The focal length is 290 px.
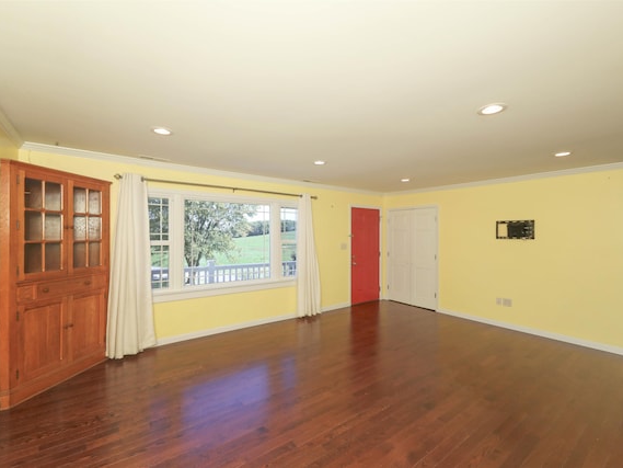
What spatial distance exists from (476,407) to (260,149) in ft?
10.5

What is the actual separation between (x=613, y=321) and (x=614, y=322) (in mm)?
15

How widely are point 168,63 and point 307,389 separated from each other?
2803 mm

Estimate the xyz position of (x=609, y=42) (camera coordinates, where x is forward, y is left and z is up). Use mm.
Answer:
(1391, -1413, 909)

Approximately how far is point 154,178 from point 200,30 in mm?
2963

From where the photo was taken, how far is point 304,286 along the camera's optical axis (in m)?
5.22

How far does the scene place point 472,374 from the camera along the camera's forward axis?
3.12 m

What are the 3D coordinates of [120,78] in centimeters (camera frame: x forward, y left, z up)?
(176, 114, 93)

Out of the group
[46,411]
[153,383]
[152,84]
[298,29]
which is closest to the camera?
[298,29]

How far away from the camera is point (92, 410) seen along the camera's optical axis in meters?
2.47

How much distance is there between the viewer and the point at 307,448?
205 centimetres

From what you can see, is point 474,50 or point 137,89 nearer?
point 474,50

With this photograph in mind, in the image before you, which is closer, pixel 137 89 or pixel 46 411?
pixel 137 89

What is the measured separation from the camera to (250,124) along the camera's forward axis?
2476mm

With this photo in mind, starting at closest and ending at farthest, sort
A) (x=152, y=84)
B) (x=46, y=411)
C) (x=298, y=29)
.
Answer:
1. (x=298, y=29)
2. (x=152, y=84)
3. (x=46, y=411)

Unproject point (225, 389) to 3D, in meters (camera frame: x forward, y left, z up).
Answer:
(2.82, 0.83, -1.49)

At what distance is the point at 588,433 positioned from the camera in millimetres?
2217

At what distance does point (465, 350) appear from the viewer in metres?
3.76

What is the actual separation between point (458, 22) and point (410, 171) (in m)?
3.12

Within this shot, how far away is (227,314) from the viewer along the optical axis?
14.8ft

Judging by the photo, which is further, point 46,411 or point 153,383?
point 153,383

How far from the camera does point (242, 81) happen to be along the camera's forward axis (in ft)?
5.85

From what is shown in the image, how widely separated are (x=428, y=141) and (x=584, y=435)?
267cm
